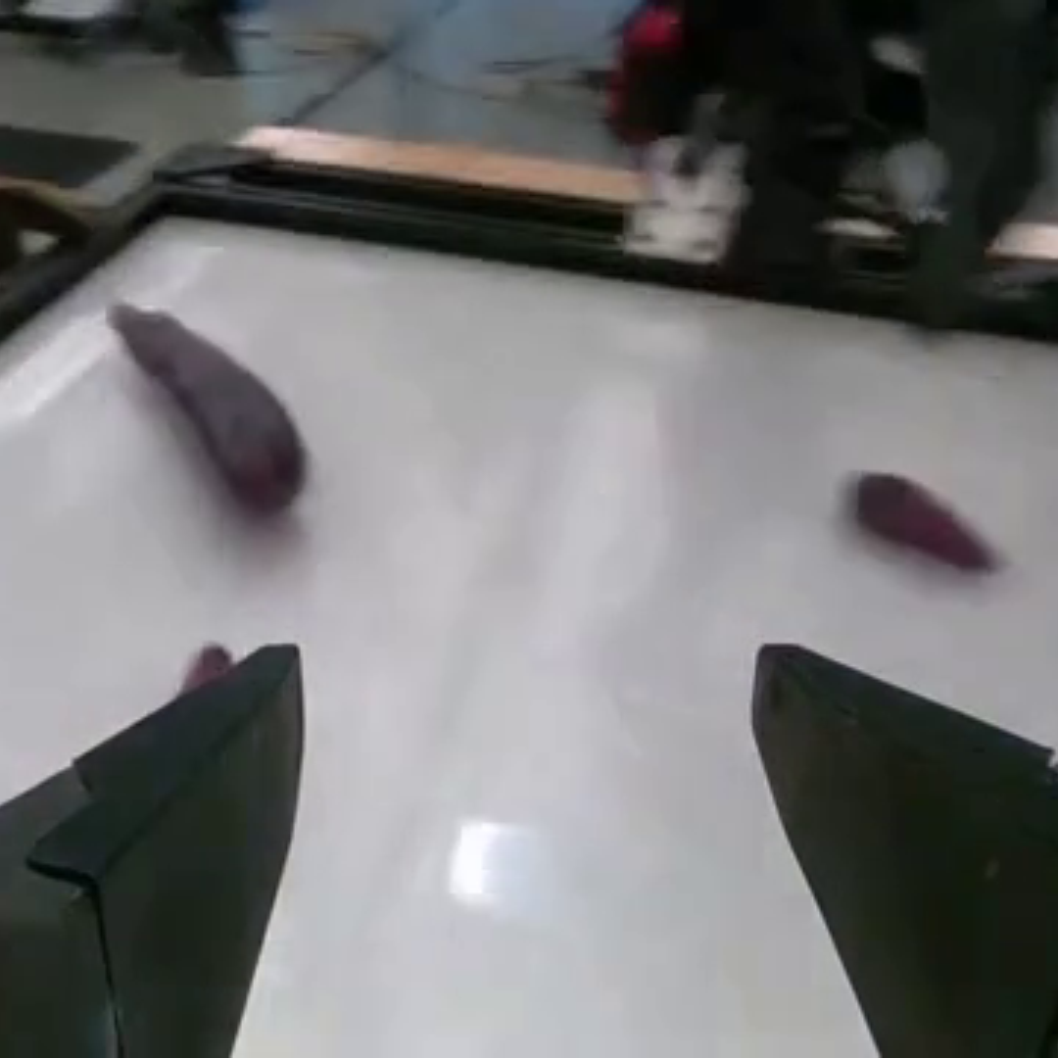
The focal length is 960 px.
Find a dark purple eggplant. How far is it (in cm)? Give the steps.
Position in the image: (236, 412)
Edges: (187, 416), (249, 371)
Span in pixels = sqrt((249 - 187)^2 + (416 - 371)^2) = 77 px
Physical span ≈ 3.0 cm
Depth = focal length * physical span / span in pixels = 960 * 3.0 / 77 = 37.4 cm
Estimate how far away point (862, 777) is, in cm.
8.4
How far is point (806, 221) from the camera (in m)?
0.49
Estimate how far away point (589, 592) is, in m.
0.34
